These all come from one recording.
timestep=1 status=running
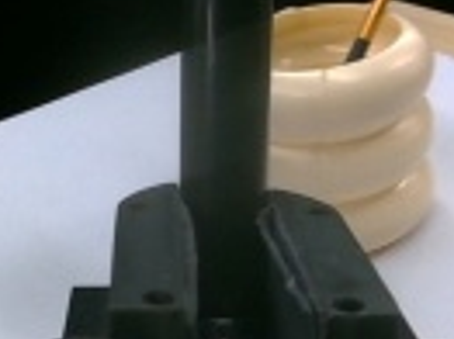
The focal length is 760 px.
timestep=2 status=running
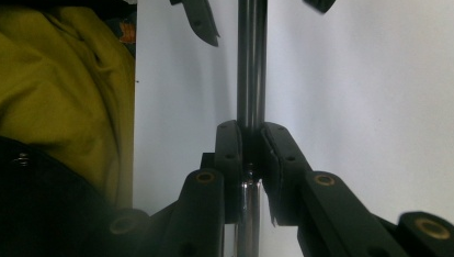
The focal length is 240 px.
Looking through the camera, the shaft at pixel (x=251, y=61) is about 80 mm away.
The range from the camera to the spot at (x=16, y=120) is 220 mm.
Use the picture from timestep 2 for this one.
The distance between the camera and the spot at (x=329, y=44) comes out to 177 mm.
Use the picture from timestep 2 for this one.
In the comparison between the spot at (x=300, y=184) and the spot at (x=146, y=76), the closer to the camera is the spot at (x=300, y=184).
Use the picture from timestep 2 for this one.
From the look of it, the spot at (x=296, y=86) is 176 mm from the camera.
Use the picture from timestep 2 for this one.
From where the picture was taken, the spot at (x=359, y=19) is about 176 mm away.
